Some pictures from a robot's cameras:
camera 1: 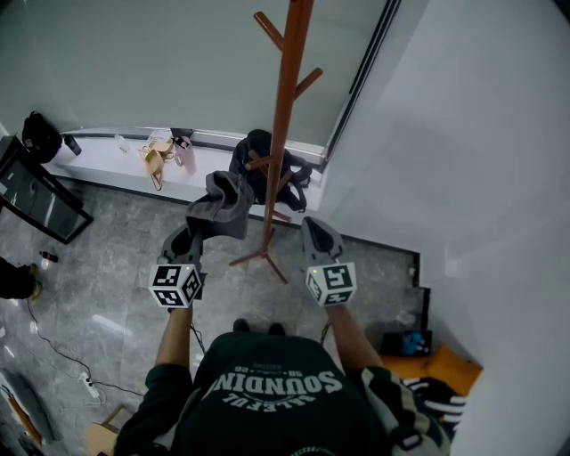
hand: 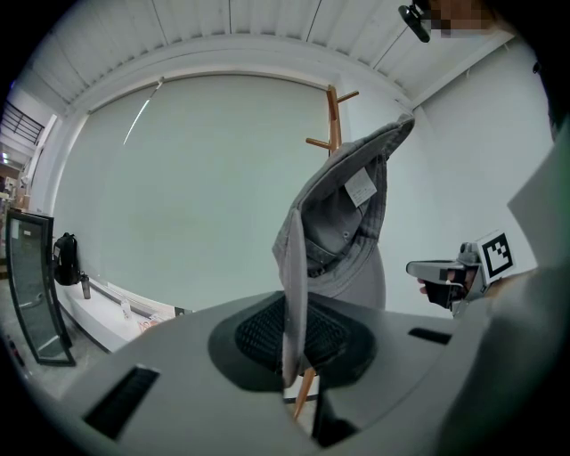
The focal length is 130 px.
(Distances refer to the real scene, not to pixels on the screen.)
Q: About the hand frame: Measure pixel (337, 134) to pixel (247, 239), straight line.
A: about 65.0 centimeters
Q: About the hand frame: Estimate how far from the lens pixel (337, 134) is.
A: about 33.2 centimeters
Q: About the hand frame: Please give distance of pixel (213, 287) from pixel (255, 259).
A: about 30.6 centimeters
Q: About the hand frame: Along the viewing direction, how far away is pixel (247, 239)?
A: about 74.8 centimeters
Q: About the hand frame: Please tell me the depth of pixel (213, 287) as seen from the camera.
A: about 68.4 centimeters
